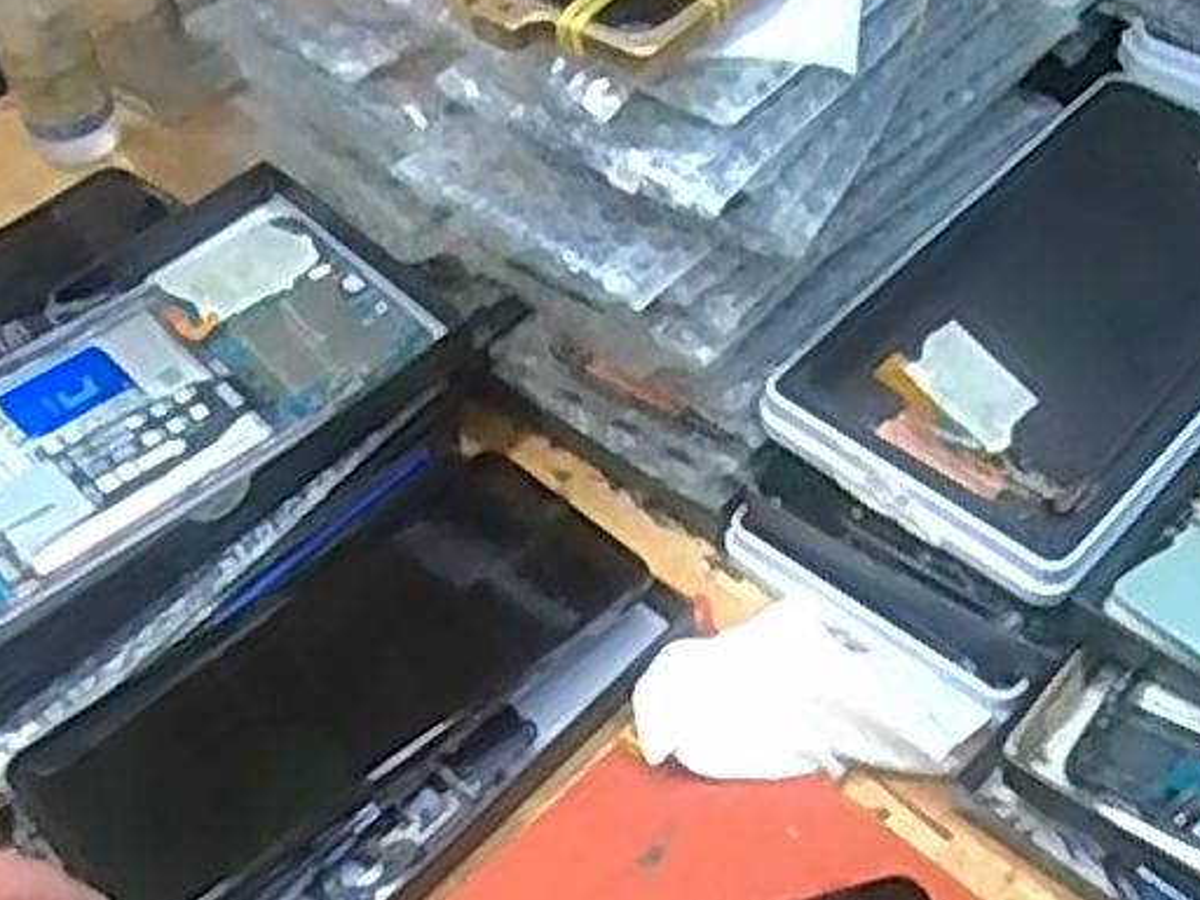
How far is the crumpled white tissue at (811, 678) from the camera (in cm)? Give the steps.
Edges: (633, 725), (989, 715)
Real size ≈ 9.6 cm
Apparent size = √((989 − 633)² + (725 − 715)²) = 356 px
Focal length ≈ 1630 px
Depth = focal length × real size ÷ apparent size = 1630 × 9.6 ÷ 356 = 44.0 cm
